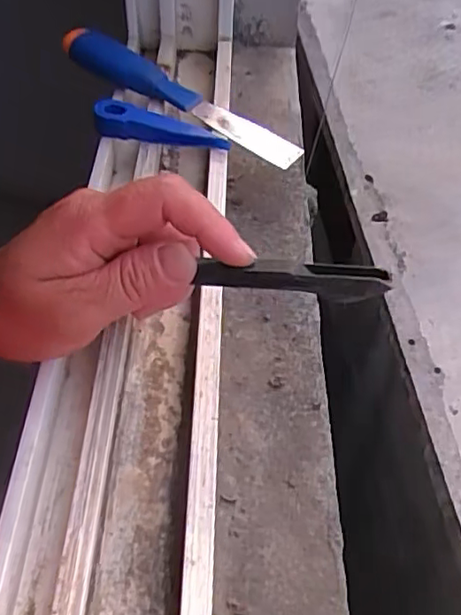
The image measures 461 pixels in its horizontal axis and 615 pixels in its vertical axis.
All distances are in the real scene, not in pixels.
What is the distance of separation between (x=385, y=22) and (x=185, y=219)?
263.0 centimetres

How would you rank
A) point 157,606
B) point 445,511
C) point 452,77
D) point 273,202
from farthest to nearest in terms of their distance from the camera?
point 452,77, point 445,511, point 273,202, point 157,606

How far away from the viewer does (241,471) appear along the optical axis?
0.888ft

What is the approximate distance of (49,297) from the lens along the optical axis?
0.23m

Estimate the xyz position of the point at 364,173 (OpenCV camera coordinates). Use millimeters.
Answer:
(585, -583, 2648)

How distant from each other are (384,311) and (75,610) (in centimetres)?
235.8

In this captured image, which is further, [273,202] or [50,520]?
[273,202]

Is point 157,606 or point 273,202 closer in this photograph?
point 157,606

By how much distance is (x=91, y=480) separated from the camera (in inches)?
9.16

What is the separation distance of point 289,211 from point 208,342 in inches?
5.20

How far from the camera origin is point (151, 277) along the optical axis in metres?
0.23

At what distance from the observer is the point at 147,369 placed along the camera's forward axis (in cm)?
29.2

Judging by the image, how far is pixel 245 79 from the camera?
1.556ft

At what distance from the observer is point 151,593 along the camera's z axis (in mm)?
231

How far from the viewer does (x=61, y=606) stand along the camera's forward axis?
0.21 m

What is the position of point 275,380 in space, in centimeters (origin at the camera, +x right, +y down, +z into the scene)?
(2.2, 3.6, 30.3)

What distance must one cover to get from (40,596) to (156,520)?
0.167 feet

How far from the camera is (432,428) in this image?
225.6 cm

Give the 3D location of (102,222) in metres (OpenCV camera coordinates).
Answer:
(-0.048, -0.032, 0.225)

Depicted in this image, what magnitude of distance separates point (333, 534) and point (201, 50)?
365 millimetres

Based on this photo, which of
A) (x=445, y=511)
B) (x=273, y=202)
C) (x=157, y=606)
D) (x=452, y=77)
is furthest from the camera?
(x=452, y=77)

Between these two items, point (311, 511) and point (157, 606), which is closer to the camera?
point (157, 606)

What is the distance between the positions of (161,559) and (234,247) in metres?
0.13
